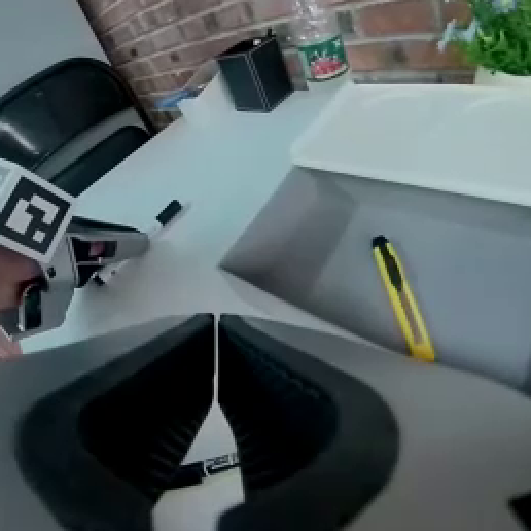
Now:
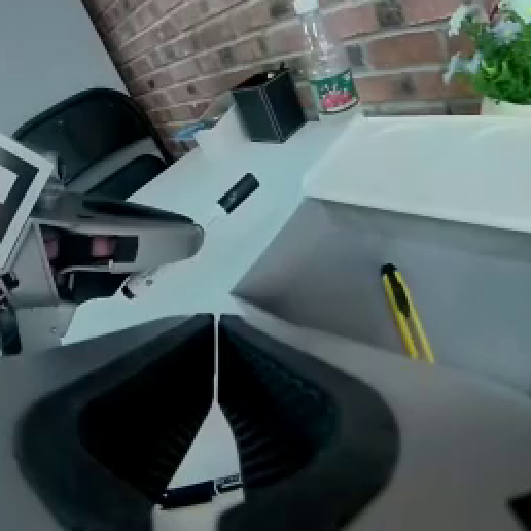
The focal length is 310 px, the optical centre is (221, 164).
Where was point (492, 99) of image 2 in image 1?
[488, 70]
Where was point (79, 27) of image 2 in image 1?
out of view
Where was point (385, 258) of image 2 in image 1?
[377, 229]
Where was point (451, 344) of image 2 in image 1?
[445, 319]
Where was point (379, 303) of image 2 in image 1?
[371, 275]
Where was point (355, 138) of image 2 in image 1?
[345, 106]
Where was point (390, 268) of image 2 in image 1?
[381, 240]
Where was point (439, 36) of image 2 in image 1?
[433, 3]
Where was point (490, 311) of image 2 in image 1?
[484, 286]
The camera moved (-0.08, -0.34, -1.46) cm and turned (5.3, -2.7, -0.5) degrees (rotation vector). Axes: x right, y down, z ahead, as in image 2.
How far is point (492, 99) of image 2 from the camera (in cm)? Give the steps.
Match in image 1: (488, 70)
Lens distortion: too large to triangulate
Depth ≈ 26.4 cm
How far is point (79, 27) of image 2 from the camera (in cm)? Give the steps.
Match in image 1: out of view, so can't triangulate
Depth ≈ 81.3 cm
